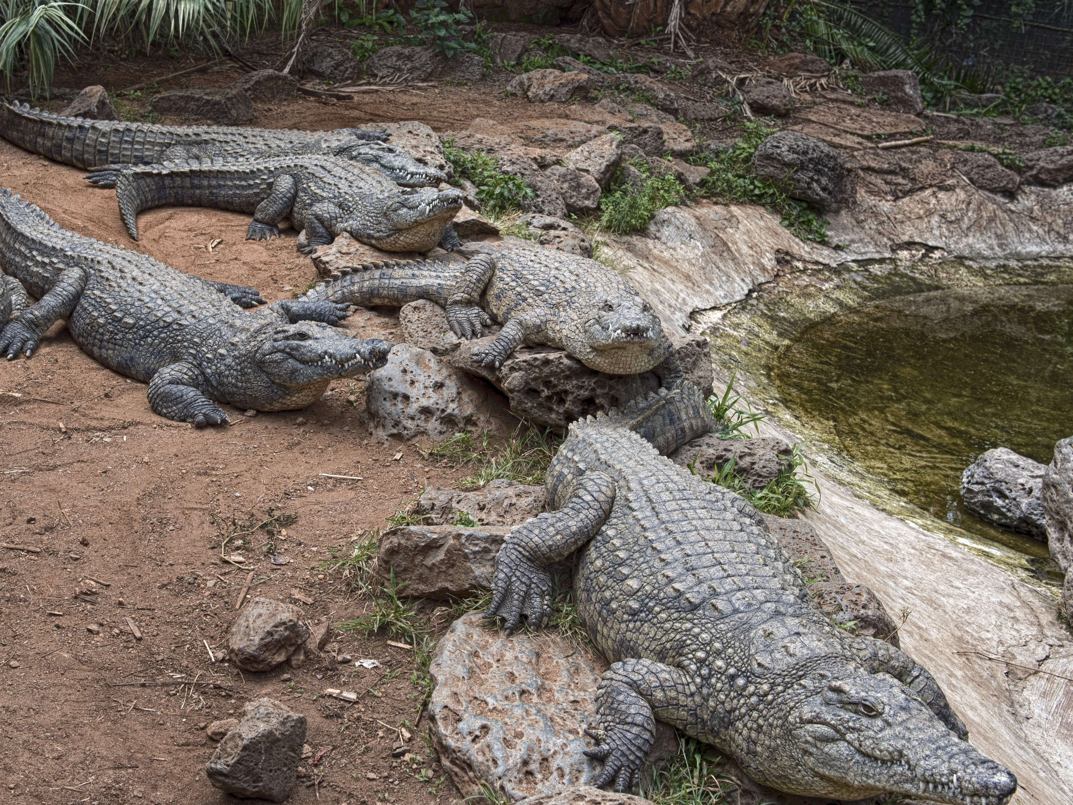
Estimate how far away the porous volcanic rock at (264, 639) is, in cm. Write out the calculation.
Edges: (229, 634), (309, 634)
Physical size ≈ 29.6 cm
Size in pixels = 309 − 229 = 80 px
Focal length ≈ 1020 px
Depth = focal length × physical size ÷ size in pixels = 1020 × 29.6 ÷ 80 = 377.4 cm
